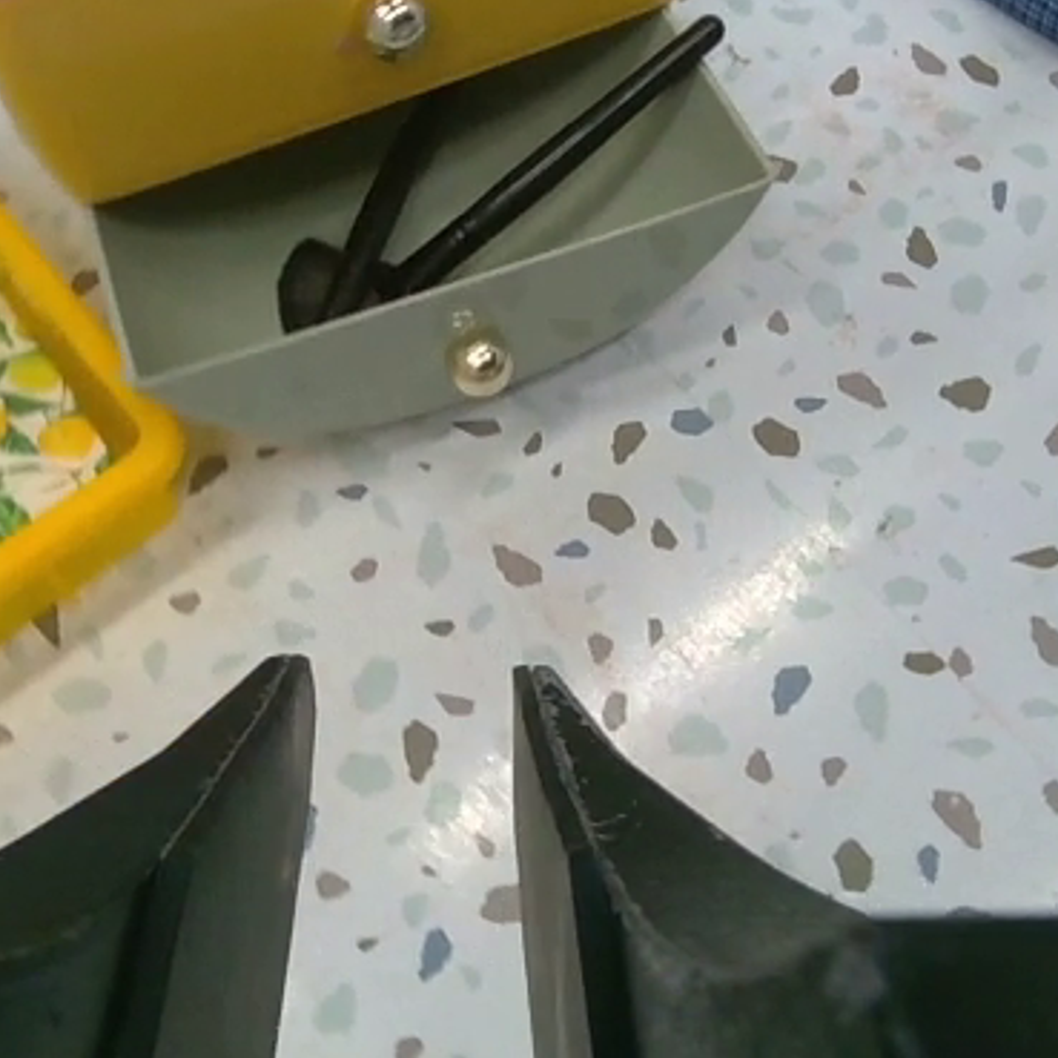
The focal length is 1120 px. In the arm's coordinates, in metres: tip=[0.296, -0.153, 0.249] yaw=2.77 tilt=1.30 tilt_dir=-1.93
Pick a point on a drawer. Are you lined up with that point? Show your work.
Drawer: pixel (150, 73)
Where the gripper would land, going straight down: (474, 900)
Gap right in the image ~ -0.089 m
Gap up in the image ~ 0.213 m
Image right, in the arm's axes = (cos(yaw), sin(yaw)) = (cos(2.77), sin(2.77)) = (-0.932, 0.363)
Image up, in the arm's axes = (-sin(yaw), cos(yaw)) = (-0.363, -0.932)
Move = gap right * image right + gap up * image up = -0.089 * (-0.932, 0.363) + 0.213 * (-0.363, -0.932) = (0.006, -0.231) m
Target = tip + move = (0.296, -0.153) + (0.006, -0.231) = (0.302, -0.384) m
Length of the move = sqrt(0.006**2 + (-0.231)**2) = 0.231 m
Lined up (within 0.02 m)? 0.231 >= 0.02, so no
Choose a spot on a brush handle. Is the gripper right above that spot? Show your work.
Brush handle: pixel (572, 147)
Where the gripper would land, going straight down: (474, 900)
Gap right in the image ~ 0.039 m
Gap up in the image ~ 0.236 m
Image right, in the arm's axes = (cos(yaw), sin(yaw)) = (cos(2.77), sin(2.77)) = (-0.932, 0.363)
Image up, in the arm's axes = (-sin(yaw), cos(yaw)) = (-0.363, -0.932)
Move = gap right * image right + gap up * image up = 0.039 * (-0.932, 0.363) + 0.236 * (-0.363, -0.932) = (-0.122, -0.206) m
Target = tip + move = (0.296, -0.153) + (-0.122, -0.206) = (0.174, -0.359) m
Length of the move = sqrt((-0.122)**2 + (-0.206)**2) = 0.239 m
Lined up (within 0.02 m)? 0.239 >= 0.02, so no
